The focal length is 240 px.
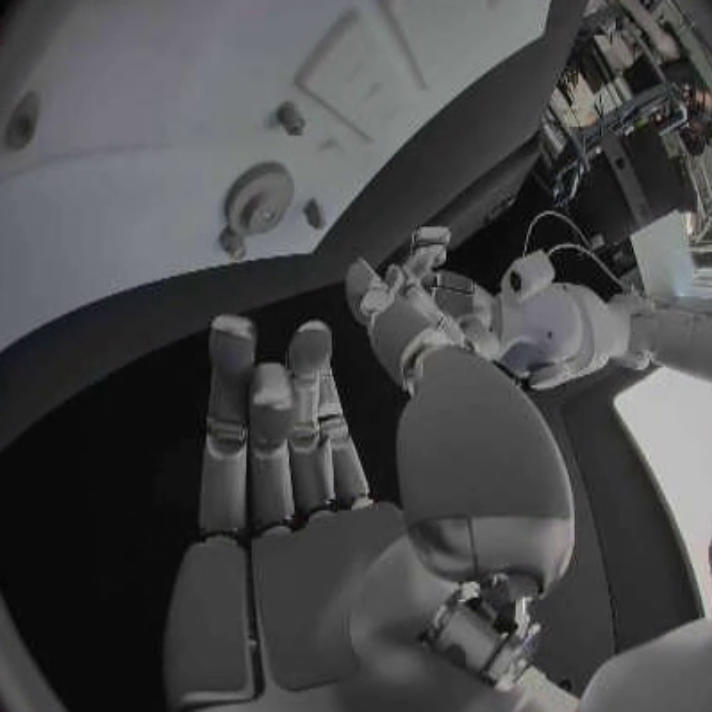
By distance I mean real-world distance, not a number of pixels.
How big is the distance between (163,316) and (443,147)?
16.01 inches

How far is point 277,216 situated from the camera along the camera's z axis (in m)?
0.19

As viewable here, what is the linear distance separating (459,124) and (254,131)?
10.99 inches

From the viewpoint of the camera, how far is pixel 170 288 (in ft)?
0.61

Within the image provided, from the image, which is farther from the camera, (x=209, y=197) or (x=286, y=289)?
(x=286, y=289)

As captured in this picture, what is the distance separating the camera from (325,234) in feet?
1.12

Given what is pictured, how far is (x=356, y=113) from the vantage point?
0.502ft

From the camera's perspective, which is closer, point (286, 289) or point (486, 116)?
point (486, 116)

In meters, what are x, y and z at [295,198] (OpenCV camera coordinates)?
(-0.061, -0.125, 0.216)

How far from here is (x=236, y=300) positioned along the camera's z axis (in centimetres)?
31.7

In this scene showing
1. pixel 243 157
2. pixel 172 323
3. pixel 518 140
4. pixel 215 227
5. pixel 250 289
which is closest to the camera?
pixel 243 157

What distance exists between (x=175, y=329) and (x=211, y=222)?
0.15 metres

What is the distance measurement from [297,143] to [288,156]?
1.1 centimetres

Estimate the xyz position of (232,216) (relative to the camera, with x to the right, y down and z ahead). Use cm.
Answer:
(-9.7, -8.7, 16.2)

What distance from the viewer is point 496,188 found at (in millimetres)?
773

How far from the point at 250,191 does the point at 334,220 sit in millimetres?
176

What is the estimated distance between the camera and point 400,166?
287 mm

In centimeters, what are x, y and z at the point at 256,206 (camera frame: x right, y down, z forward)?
(-7.7, -9.2, 16.2)

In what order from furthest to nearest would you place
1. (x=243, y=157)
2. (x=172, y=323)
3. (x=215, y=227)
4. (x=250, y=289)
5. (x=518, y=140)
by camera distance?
(x=518, y=140), (x=250, y=289), (x=172, y=323), (x=215, y=227), (x=243, y=157)

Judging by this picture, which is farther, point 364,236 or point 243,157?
point 364,236

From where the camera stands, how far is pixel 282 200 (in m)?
0.18

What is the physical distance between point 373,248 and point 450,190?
22.6 centimetres

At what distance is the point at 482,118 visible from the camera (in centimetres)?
26.0
